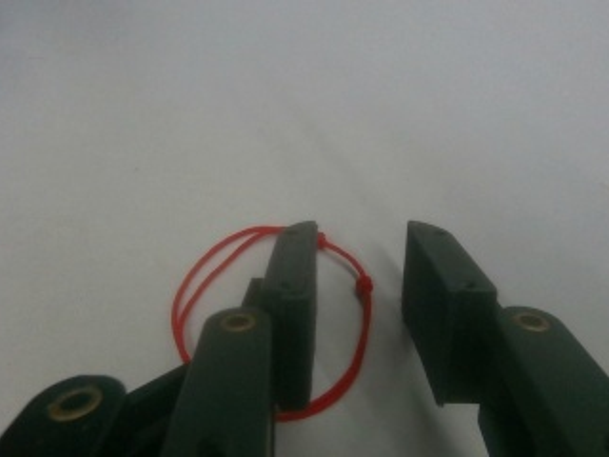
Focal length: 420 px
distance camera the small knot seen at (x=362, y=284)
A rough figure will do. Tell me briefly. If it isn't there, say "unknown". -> Close to 5 inches.
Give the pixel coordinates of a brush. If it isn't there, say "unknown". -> unknown
